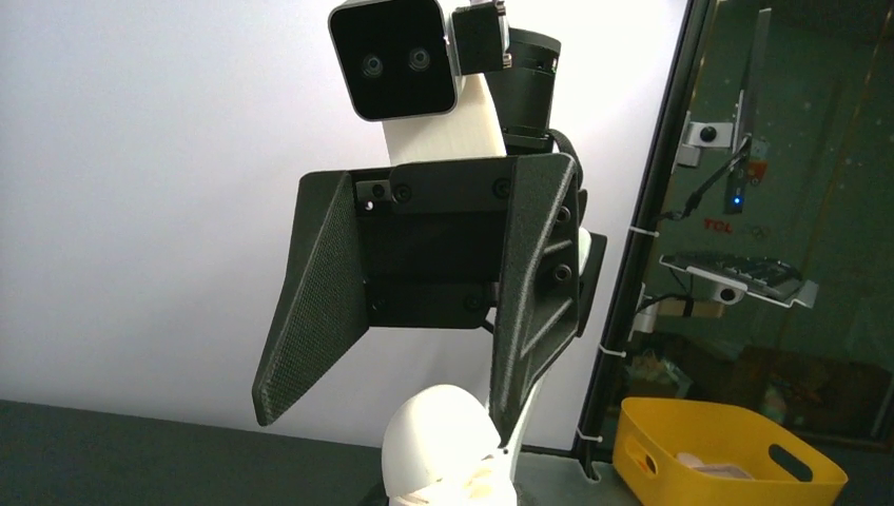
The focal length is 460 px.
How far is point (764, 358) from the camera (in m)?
2.74
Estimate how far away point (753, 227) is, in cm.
253.2
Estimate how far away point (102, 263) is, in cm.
68.5
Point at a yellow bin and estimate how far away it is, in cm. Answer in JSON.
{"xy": [727, 443], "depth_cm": 84.1}
